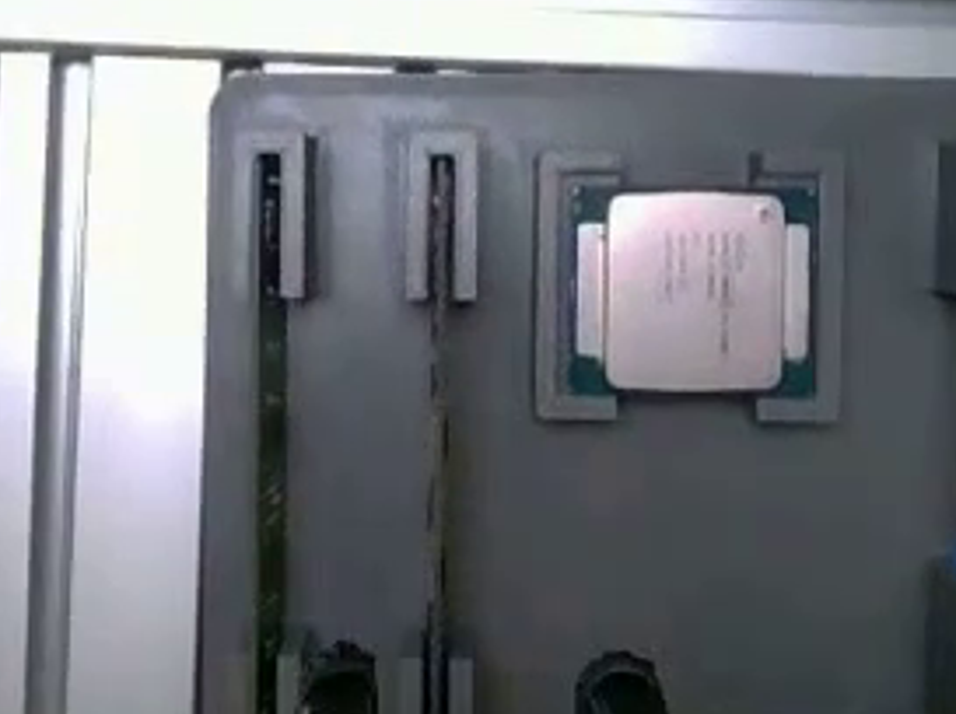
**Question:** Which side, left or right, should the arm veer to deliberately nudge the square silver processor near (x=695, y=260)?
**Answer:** right

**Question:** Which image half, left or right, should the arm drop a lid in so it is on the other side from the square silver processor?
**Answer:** left

